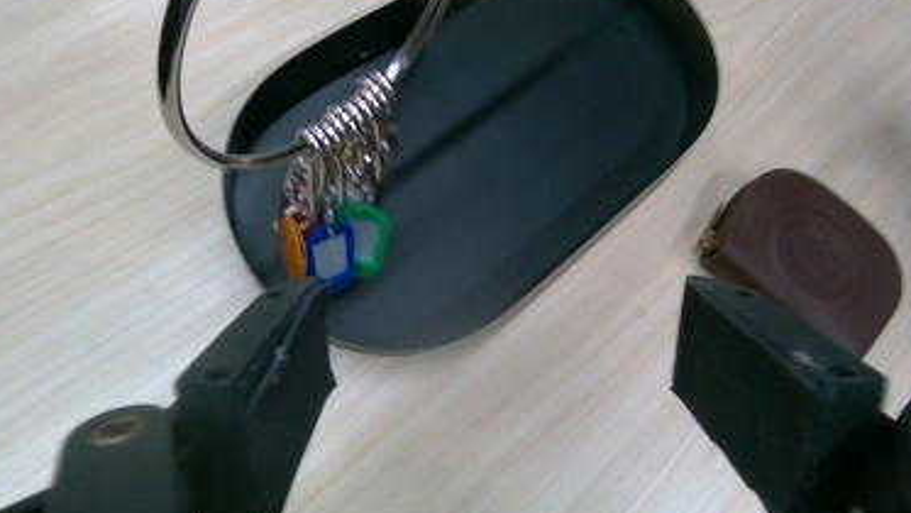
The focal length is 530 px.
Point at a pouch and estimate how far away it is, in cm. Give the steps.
Position in the image: (809, 250)
Edges: (726, 205), (898, 301)
Size in the image = sqrt((898 - 726)^2 + (301 - 205)^2) = 197 px
Actual size ≈ 11.0 cm
Depth = focal length * actual size / size in the image = 530 * 11.0 / 197 = 29.6 cm
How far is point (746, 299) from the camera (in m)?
0.089
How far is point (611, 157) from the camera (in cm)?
30.7
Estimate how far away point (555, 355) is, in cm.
26.9
